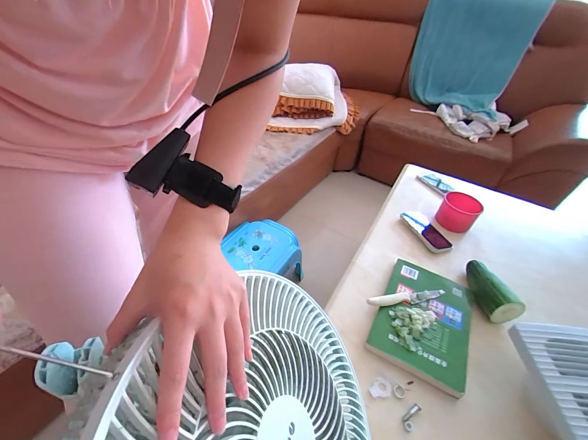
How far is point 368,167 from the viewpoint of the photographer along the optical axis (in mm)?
1565

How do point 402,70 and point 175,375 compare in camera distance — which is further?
point 402,70

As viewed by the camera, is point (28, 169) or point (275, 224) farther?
point (275, 224)

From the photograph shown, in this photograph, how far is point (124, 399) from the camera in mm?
182

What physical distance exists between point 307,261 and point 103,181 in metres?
1.270

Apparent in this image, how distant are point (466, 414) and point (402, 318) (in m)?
0.163

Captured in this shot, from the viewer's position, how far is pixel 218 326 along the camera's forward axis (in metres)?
0.221

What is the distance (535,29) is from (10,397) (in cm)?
208.5

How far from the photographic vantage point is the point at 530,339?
0.461 m

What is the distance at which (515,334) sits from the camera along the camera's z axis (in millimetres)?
472

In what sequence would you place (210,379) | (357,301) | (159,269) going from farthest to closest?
1. (357,301)
2. (159,269)
3. (210,379)

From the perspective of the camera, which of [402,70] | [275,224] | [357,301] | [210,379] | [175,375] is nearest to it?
[175,375]

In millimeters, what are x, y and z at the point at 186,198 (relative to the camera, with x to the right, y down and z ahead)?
(-97, -20, 256)

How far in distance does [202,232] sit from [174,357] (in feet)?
0.333

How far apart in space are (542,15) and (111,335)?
177.2 centimetres

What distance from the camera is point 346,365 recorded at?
39.8 cm

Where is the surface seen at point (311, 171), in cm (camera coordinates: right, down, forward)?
(9.4, -26.1, 152.3)

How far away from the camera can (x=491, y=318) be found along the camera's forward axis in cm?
55.4

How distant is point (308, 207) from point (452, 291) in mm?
1162

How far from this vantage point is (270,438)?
9.94 inches

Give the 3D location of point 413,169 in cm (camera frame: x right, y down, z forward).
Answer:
(42.6, -18.0, 101.4)

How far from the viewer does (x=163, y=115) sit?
34.5cm

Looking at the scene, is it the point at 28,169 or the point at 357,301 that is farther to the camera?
the point at 357,301
